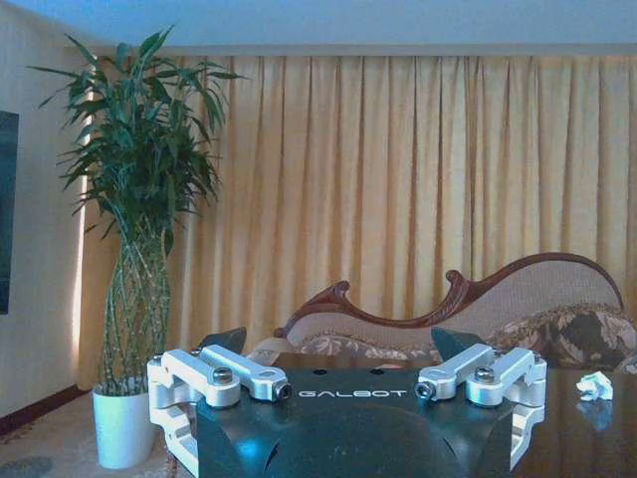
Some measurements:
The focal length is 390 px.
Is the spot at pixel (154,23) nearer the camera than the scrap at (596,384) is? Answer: nope
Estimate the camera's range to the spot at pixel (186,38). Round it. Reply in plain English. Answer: In this image, the depth of the spot at pixel (186,38) is roughly 234 cm.
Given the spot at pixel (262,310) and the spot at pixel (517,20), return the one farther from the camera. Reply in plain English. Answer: Comparing the spot at pixel (517,20) and the spot at pixel (262,310), the more distant object is the spot at pixel (262,310).
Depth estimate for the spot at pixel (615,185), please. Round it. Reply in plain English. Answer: From the viewpoint of this photo, the spot at pixel (615,185) is 243 cm away.
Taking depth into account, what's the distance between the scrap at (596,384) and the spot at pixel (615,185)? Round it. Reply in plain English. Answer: The scrap at (596,384) and the spot at pixel (615,185) sit about 236 cm from each other.
